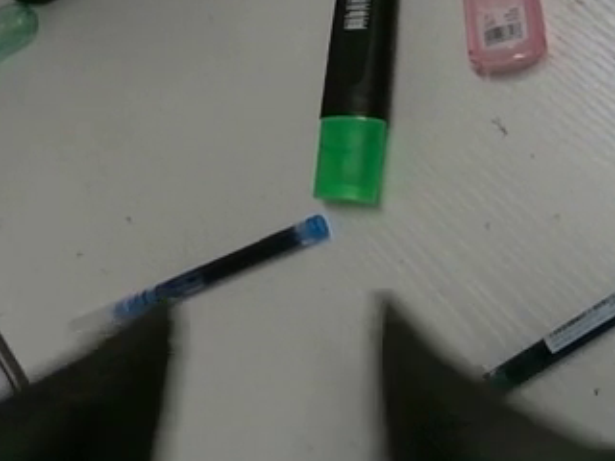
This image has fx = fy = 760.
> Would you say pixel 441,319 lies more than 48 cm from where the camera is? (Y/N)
N
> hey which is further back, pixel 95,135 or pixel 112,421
pixel 95,135
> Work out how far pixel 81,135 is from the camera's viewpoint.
~37 cm
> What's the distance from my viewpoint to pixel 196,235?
~34 cm
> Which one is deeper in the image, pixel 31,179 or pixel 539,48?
pixel 31,179
